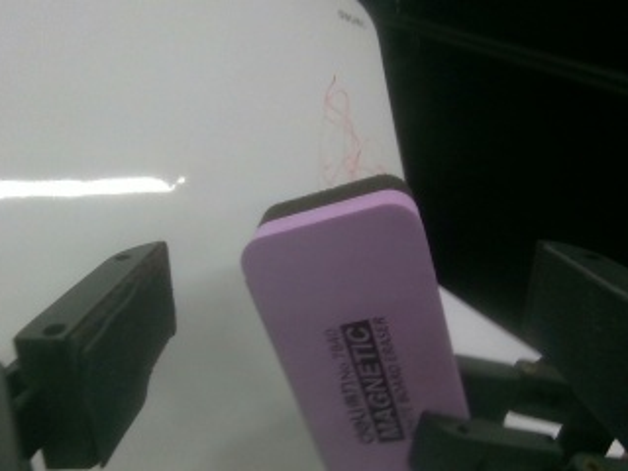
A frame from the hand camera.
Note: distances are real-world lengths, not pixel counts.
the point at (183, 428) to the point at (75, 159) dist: 4.4 in
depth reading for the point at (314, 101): 10.2 in
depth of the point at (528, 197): 40.4 in
